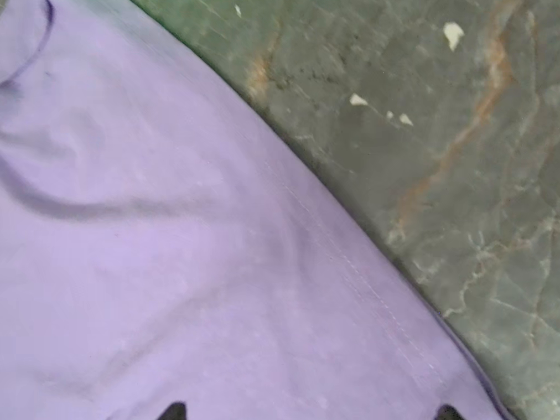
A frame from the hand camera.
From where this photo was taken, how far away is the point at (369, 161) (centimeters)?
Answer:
16.9 centimeters
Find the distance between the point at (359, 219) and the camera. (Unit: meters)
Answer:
0.170 meters
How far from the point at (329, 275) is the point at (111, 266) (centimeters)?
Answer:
14.1 centimeters
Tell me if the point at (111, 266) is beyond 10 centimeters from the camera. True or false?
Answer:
true
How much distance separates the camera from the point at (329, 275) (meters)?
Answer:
0.175 meters
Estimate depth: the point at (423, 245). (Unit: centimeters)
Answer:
15.7 centimeters
